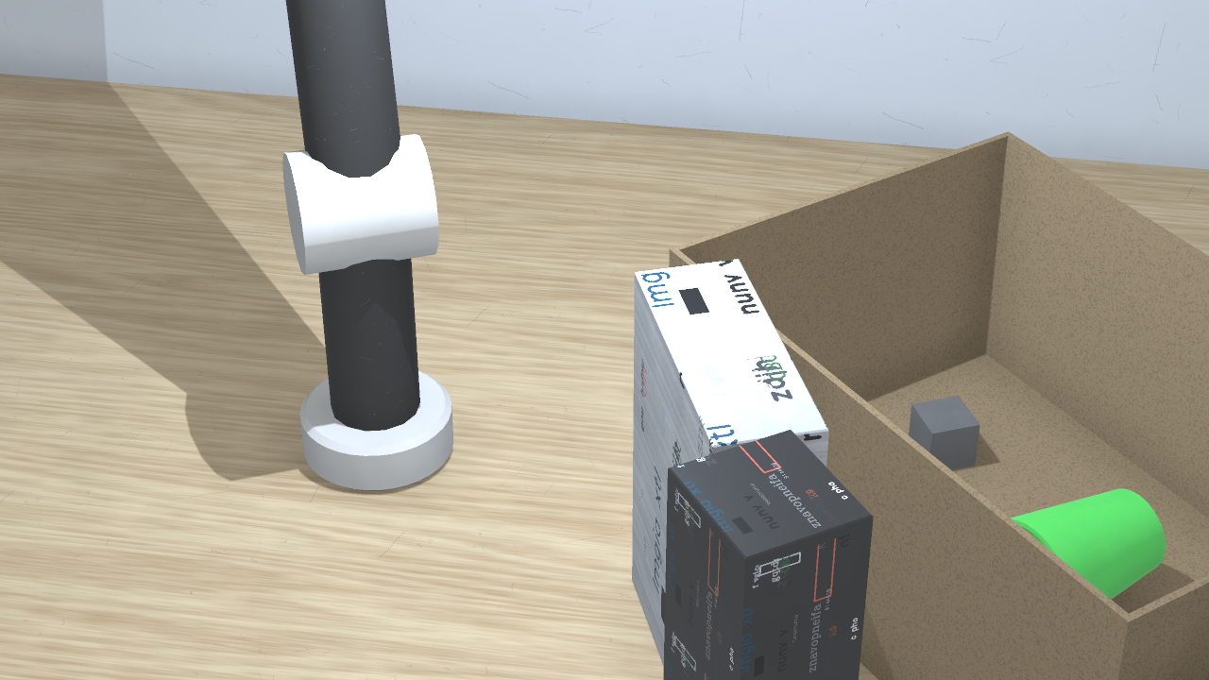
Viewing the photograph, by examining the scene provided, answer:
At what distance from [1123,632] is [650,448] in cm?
28.5

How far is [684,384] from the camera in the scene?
3.465 ft

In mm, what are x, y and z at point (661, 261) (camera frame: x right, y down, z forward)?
(41, -57, 1550)

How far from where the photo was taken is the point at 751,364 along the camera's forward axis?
106.8 cm

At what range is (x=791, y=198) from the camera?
162.2cm

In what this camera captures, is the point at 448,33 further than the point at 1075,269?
Yes

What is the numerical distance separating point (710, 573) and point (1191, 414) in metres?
0.447

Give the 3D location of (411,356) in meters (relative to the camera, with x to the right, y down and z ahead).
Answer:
(-0.119, 0.010, 1.313)

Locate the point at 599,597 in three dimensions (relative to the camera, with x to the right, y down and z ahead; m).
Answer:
(-0.003, 0.151, 1.251)

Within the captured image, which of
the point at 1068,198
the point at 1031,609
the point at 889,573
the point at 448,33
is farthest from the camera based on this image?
the point at 448,33

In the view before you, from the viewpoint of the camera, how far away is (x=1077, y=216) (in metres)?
1.322

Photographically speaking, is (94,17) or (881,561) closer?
(881,561)

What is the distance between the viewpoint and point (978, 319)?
1.432 meters

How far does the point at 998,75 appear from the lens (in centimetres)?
164.1

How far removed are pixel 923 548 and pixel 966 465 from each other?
0.798 ft

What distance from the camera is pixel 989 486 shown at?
1.330 metres

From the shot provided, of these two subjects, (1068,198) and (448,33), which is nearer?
(1068,198)

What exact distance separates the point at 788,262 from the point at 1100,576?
269 millimetres

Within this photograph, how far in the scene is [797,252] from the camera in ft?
4.272

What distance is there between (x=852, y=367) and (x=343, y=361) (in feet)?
1.086

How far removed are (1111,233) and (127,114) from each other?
82.6cm

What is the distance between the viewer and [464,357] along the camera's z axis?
57.12 inches

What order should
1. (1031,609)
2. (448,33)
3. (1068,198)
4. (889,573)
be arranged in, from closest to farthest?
(1031,609)
(889,573)
(1068,198)
(448,33)
